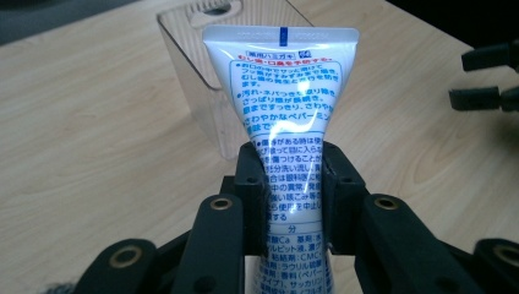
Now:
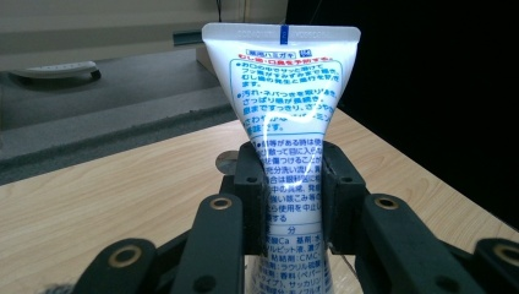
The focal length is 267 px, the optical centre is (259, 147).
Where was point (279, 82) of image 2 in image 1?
moved
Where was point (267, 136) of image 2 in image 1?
moved
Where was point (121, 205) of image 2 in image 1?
[131, 40]
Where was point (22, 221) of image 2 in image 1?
[60, 55]
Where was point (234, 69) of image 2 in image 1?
moved
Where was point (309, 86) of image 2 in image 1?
moved
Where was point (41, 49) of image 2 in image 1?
out of view
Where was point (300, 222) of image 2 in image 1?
moved
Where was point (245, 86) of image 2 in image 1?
moved
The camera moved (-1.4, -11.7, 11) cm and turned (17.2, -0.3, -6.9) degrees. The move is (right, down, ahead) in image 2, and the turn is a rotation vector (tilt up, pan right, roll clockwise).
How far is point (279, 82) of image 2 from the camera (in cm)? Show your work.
In image 1: it moved, so can't triangulate
Depth by eye ≈ 9.4 cm
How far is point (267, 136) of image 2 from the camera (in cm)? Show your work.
In image 1: it moved, so can't triangulate
Depth by eye ≈ 9.0 cm
